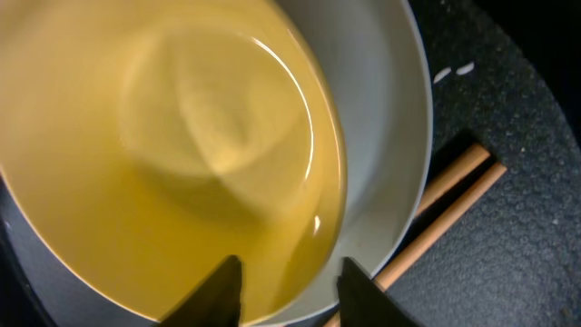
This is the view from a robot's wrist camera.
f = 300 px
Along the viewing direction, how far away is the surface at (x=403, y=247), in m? roughly 0.132 meters
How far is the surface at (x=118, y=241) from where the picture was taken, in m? roughly 0.123 meters
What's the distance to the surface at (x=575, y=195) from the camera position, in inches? roughly 4.2 inches
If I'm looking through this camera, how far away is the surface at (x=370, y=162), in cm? roughly 12.4 centimeters
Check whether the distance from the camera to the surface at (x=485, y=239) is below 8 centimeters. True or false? false
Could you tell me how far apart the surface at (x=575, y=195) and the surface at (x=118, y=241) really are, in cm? roughly 17.9 centimeters
